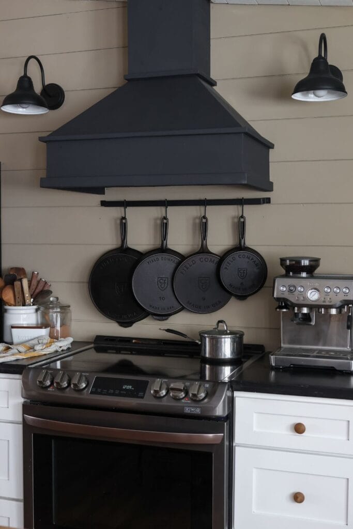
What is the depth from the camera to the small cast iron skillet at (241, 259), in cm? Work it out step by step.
Edges: (238, 218), (266, 280)
True span across the view ≈ 30.2 cm
Apparent span = √((266 - 238)² + (280 - 218)²) = 68 px
Focal length ≈ 640 px
Distance from the camera = focal length · true span / apparent span = 640 · 30.2 / 68 = 284.2 cm
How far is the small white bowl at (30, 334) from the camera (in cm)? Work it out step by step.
Edges: (11, 335), (49, 334)
True span across the view ≈ 17.5 cm
Apparent span = √((49 - 11)² + (335 - 334)²) = 38 px
Distance from the camera = focal length · true span / apparent span = 640 · 17.5 / 38 = 294.7 cm
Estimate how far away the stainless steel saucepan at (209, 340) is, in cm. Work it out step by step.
Edges: (164, 331), (242, 331)
True span across the view ≈ 31.9 cm
Apparent span = 242 - 164 = 78 px
Distance from the camera = focal length · true span / apparent span = 640 · 31.9 / 78 = 261.7 cm
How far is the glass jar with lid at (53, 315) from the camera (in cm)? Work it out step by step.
Edges: (54, 296), (54, 339)
True span across the view ≈ 20.0 cm
Apparent span = 339 - 296 = 43 px
Distance from the camera = focal length · true span / apparent span = 640 · 20.0 / 43 = 297.7 cm
